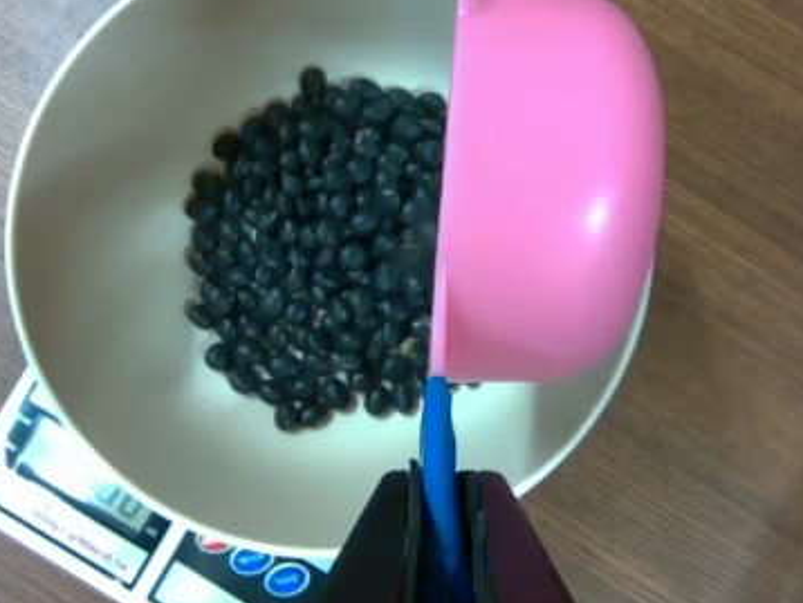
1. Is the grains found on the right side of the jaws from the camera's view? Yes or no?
No.
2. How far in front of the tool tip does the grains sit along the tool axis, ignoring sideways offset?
14.4 centimeters.
